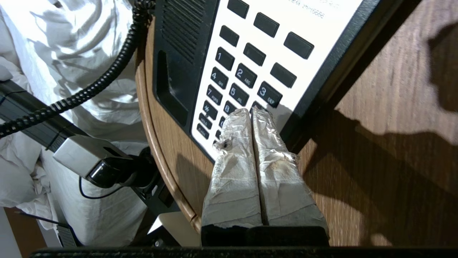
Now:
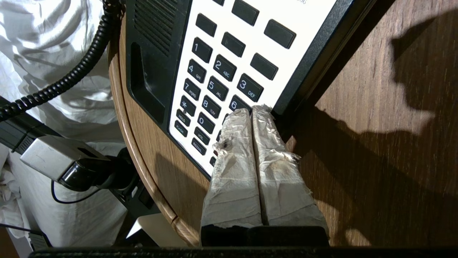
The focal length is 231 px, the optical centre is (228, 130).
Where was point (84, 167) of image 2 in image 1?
[109, 165]
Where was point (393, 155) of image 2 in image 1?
[411, 161]
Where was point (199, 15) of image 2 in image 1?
[223, 27]
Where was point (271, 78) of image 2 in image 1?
[289, 86]
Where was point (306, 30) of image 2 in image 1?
[323, 43]
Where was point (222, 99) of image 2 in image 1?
[243, 104]
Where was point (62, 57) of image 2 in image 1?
[93, 62]
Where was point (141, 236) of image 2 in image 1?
[162, 232]
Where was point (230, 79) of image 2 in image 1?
[251, 86]
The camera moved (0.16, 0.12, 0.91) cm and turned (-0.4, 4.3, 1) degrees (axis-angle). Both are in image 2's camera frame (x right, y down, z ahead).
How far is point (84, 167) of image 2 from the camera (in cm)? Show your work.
Same point in image 1: (109, 165)
Lens distortion: small
With the camera's turn undone = (109, 165) rotated by (0.4, -4.3, -1) degrees = (87, 167)
Shift in x = 87 - 84 = 3 px, too small to triangulate
Estimated depth ~ 50.3 cm
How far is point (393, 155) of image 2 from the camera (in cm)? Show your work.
Same point in image 1: (411, 161)
Lens distortion: small
With the camera's turn undone = (411, 161) rotated by (0.4, -4.3, -1) degrees = (385, 155)
Shift in x = 385 - 393 = -8 px, too small to triangulate
Estimated depth ~ 12.6 cm
